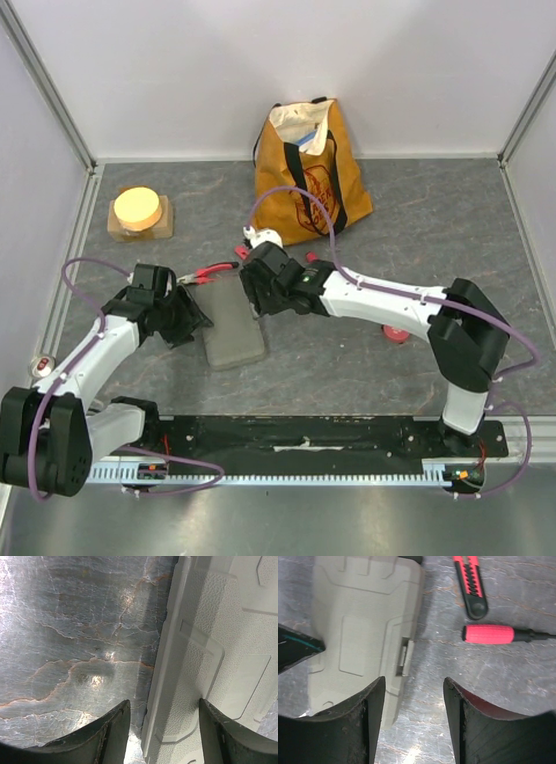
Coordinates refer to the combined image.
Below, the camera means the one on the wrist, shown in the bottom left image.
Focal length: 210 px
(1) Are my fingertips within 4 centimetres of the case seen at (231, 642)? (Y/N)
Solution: N.
